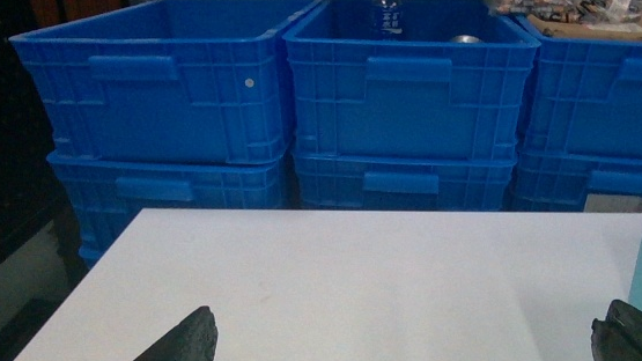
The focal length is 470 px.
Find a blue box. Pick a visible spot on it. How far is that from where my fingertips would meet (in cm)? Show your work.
Where the fingertips would meet: pixel (412, 313), depth ≈ 10.0 cm
Blue box: pixel (176, 80), depth ≈ 55.4 cm
Forward = object depth - fingertip depth = 55.4 - 10.0 = 45.4 cm
Right of the fingertips ≈ -24.0 cm
Down from the fingertips ≈ -17.3 cm
Total distance = sqrt(forward^2 + right^2 + down^2) = sqrt(45.4^2 + (-24.0)^2 + (-17.3)^2) = 54.2 cm
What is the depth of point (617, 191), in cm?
67.6
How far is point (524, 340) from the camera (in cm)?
42.8
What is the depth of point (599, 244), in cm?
56.3
